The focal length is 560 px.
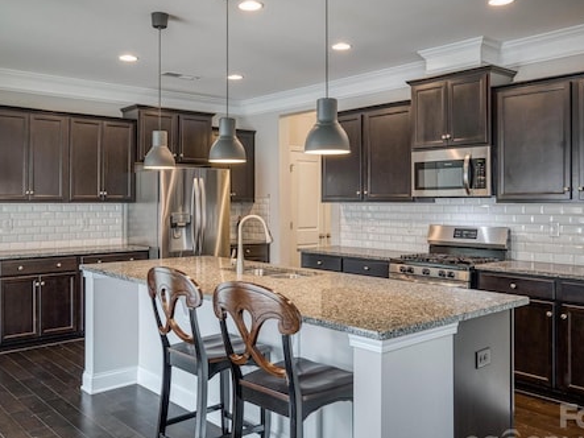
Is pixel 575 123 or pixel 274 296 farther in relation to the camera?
pixel 575 123

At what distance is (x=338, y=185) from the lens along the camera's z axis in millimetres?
5811

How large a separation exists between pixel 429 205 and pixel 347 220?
1083 mm

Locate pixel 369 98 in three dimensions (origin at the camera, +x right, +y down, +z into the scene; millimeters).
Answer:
(804, -1252, 5772)

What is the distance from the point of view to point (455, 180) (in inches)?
184

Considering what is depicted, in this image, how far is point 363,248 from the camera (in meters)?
5.87

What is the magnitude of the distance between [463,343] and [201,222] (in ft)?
13.0

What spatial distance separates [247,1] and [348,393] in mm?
2457

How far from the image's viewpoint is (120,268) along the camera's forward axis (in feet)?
12.1

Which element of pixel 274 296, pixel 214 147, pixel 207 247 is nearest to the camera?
pixel 274 296

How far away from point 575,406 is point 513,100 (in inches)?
87.7

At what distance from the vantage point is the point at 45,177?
18.0ft

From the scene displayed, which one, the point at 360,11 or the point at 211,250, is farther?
the point at 211,250

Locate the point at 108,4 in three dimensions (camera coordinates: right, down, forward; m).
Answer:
(-1.19, -1.39, 3.53)

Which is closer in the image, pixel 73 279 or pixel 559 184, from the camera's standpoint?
pixel 559 184

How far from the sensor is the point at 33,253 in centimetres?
519

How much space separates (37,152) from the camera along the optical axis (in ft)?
17.8

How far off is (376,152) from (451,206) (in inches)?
34.3

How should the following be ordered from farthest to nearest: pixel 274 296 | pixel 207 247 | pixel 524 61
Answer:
pixel 207 247, pixel 524 61, pixel 274 296

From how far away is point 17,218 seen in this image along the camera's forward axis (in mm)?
5630

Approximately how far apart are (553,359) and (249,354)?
251 centimetres

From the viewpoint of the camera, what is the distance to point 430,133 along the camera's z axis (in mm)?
4804

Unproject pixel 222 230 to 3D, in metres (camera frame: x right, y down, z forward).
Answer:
(-0.77, 0.12, 6.15)
